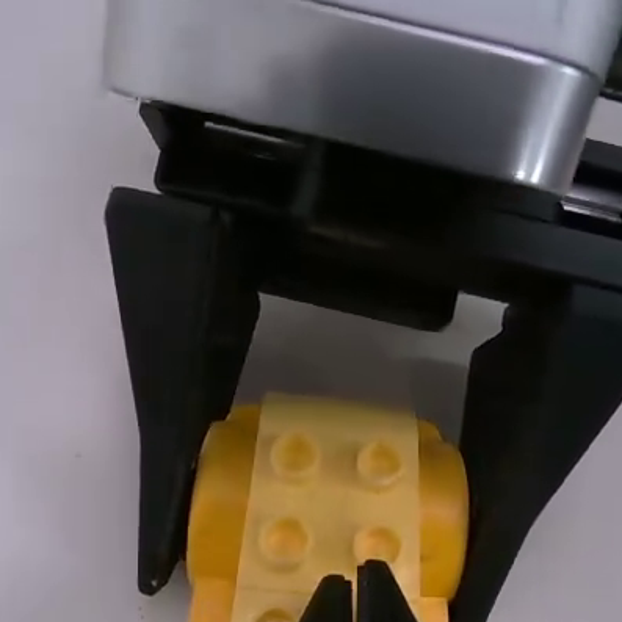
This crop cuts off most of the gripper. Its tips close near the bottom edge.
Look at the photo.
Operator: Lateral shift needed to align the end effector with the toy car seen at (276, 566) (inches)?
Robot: 0.5 in to the left
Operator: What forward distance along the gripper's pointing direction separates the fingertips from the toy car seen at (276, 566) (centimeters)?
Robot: roughly 1.1 cm
